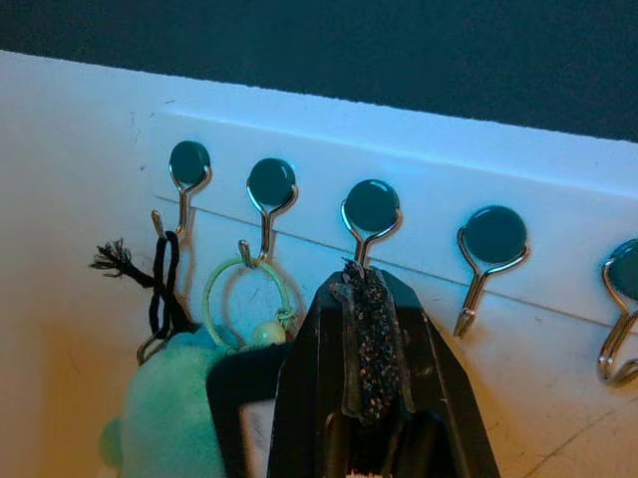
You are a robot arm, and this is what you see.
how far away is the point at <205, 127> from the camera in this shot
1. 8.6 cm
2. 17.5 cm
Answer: 2
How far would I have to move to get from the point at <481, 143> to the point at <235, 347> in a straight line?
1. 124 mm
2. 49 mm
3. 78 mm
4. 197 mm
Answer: 1
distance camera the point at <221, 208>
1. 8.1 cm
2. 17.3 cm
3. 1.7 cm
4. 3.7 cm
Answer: 2
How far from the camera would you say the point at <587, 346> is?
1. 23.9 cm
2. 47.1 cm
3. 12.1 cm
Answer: 3
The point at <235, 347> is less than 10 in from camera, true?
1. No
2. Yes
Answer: 2
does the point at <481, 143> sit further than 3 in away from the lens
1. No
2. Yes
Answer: 2
